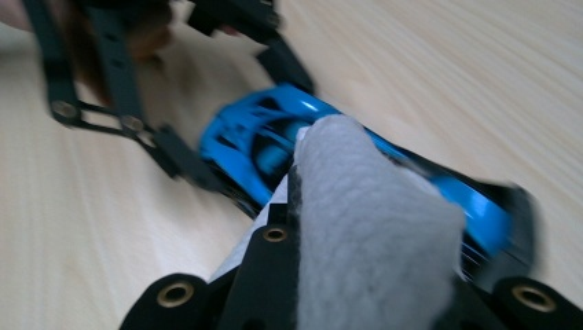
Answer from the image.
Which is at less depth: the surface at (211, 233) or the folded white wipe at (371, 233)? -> Of the surface at (211, 233) and the folded white wipe at (371, 233), nearest the camera position is the folded white wipe at (371, 233).
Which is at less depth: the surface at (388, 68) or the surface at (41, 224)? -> Of the surface at (388, 68) and the surface at (41, 224), nearest the camera position is the surface at (41, 224).
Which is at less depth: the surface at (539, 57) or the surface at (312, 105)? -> Of the surface at (539, 57) and the surface at (312, 105), nearest the camera position is the surface at (312, 105).
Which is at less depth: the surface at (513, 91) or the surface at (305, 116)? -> Of the surface at (513, 91) and the surface at (305, 116), nearest the camera position is the surface at (305, 116).
